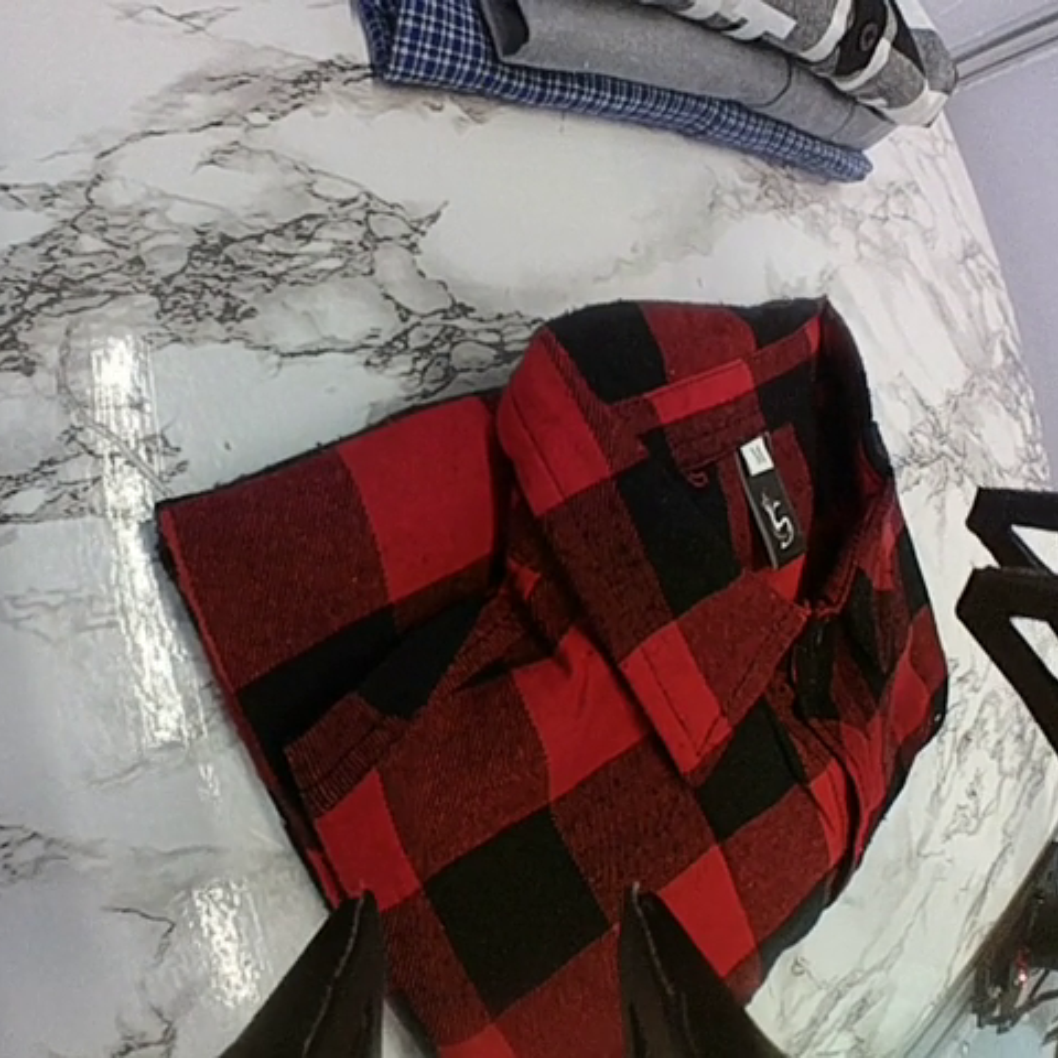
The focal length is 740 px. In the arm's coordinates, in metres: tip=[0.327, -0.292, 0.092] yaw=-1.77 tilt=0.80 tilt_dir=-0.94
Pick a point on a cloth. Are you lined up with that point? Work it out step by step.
Cloth: at (532, 684)
Spot straight below the gripper: (345, 842)
Offset right in the image ≈ 0.045 m
Offset up in the image ≈ 0.030 m
Image right, in the arm's axes = (cos(yaw), sin(yaw)) = (cos(-1.77), sin(-1.77)) = (-0.198, -0.980)
Image up, in the arm's axes = (-sin(yaw), cos(yaw)) = (0.980, -0.198)
Move = offset right * image right + offset up * image up = 0.045 * (-0.198, -0.980) + 0.030 * (0.980, -0.198) = (0.020, -0.050) m
Goal = tip + move = (0.327, -0.292) + (0.020, -0.050) = (0.347, -0.342) m
Length of the move = sqrt(0.020^2 + (-0.050)^2) = 0.054 m
Lined up (within 0.02 m)? 0.054 >= 0.02, so no
